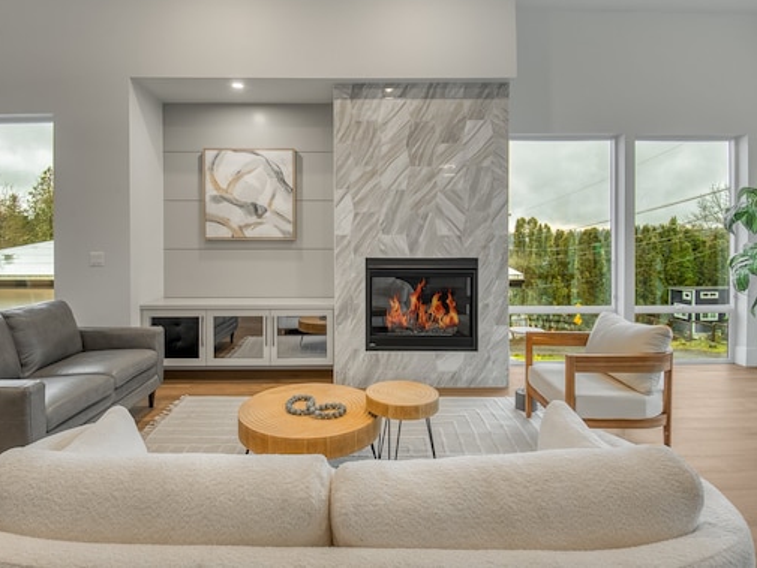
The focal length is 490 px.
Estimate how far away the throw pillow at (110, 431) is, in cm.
125.2
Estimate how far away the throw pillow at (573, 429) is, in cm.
123.2
